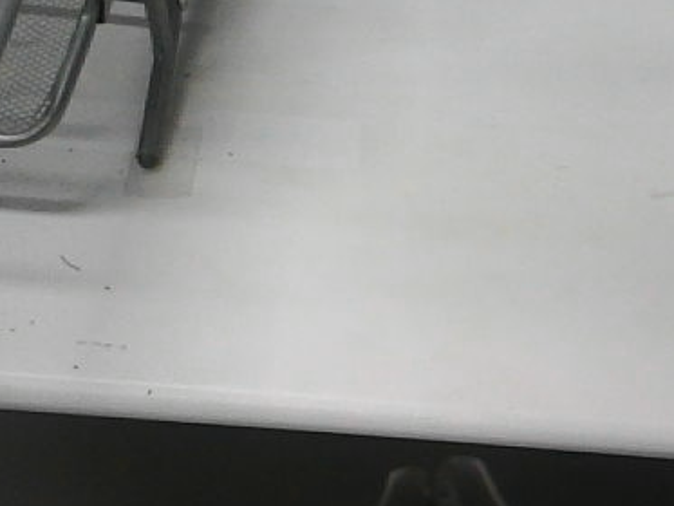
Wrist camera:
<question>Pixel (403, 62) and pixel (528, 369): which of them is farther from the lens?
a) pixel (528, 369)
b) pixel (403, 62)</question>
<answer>b)</answer>
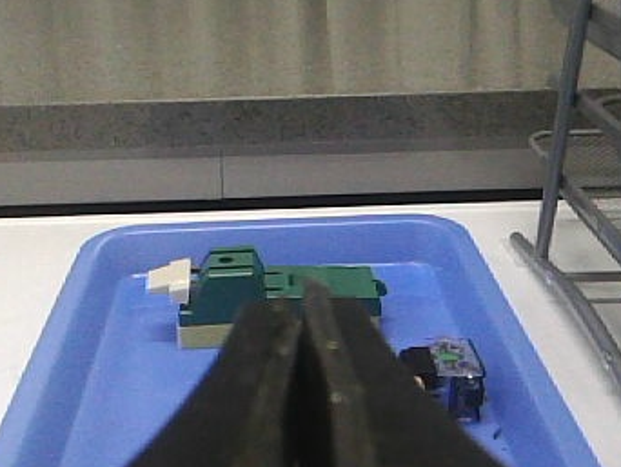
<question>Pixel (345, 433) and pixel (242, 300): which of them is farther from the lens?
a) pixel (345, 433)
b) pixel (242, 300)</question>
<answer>b)</answer>
